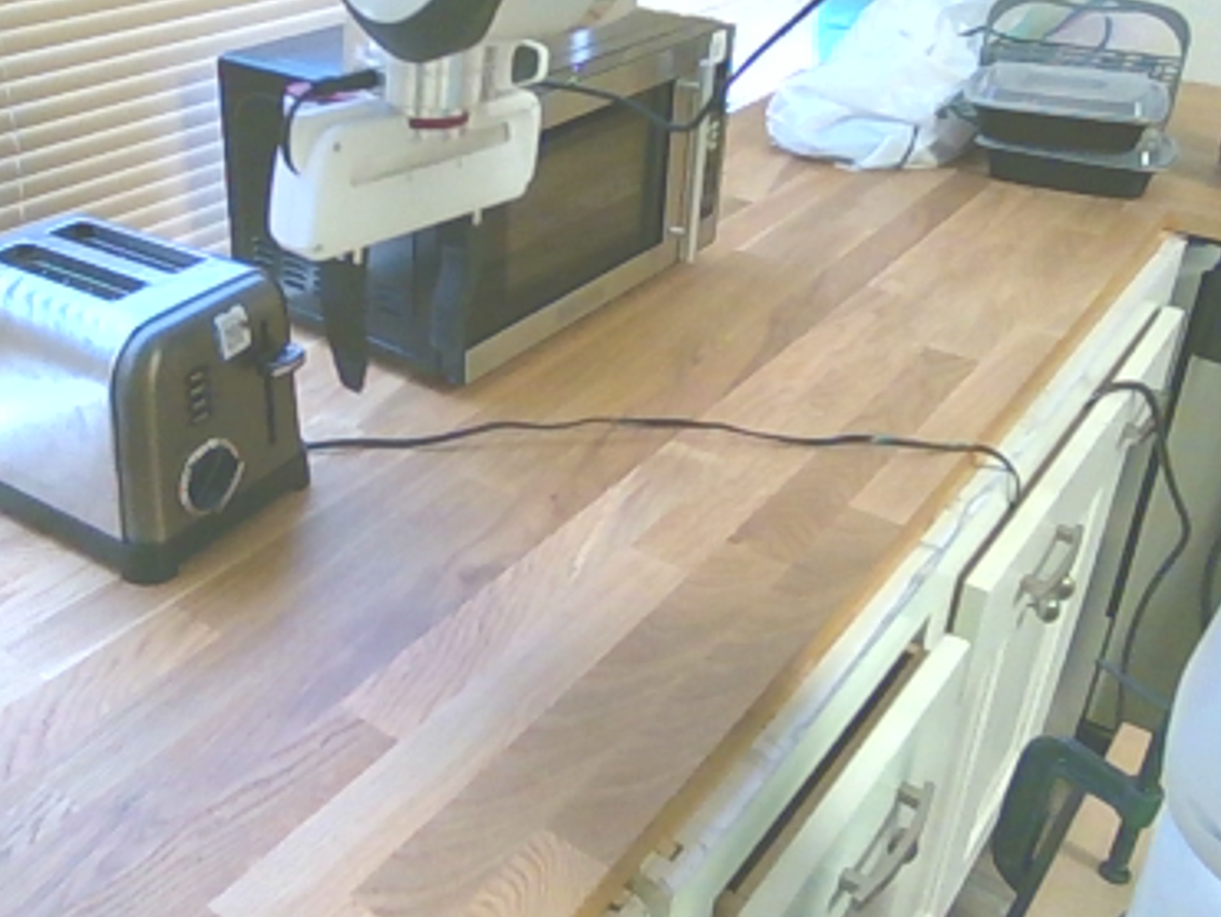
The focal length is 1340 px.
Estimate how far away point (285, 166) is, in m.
0.721
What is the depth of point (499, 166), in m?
0.827
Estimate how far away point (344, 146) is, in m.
0.719
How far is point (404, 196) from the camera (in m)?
0.769
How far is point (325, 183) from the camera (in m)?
0.717
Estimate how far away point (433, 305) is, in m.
0.869
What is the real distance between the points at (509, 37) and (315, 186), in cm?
13.9
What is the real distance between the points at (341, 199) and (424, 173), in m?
0.066
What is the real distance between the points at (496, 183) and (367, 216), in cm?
11.3
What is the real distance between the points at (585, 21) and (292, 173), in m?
0.174
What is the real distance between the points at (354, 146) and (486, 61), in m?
0.090
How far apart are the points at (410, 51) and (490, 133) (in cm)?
20.6
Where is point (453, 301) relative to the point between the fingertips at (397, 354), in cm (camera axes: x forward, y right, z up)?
1.0, 3.6, 3.4
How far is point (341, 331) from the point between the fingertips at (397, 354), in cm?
6.1
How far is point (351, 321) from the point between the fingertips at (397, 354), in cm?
7.0
